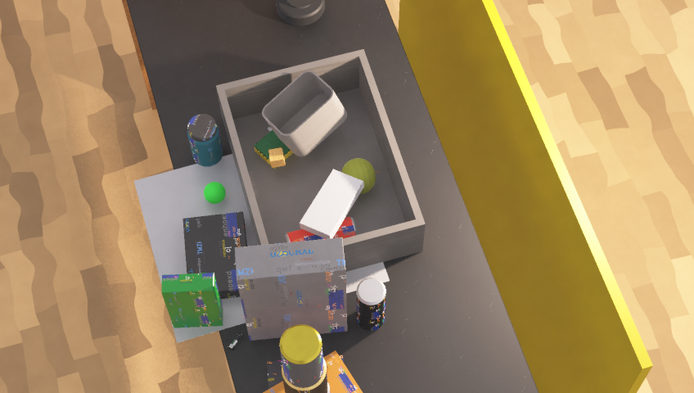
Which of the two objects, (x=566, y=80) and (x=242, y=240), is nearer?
(x=242, y=240)

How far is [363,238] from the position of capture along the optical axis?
7.682 ft

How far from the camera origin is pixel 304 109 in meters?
2.55

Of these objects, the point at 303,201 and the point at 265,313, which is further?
the point at 303,201

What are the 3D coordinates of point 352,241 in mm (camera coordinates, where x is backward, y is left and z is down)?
(-2339, -10, 83)

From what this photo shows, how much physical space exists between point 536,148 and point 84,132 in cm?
140.4

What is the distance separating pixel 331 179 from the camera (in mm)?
2447

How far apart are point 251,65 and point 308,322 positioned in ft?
2.02

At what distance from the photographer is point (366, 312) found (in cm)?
230.6

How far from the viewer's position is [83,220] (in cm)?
329.7

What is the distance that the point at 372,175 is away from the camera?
97.32 inches

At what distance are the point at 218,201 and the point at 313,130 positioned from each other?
233mm

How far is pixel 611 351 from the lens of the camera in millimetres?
2391

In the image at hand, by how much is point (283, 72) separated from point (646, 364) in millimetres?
883

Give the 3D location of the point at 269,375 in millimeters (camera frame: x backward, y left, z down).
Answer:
(-2340, 141, 327)

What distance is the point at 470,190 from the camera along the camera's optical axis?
10.430ft

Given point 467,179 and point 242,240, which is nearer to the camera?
point 242,240

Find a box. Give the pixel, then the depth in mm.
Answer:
(331, 205), 2416 mm
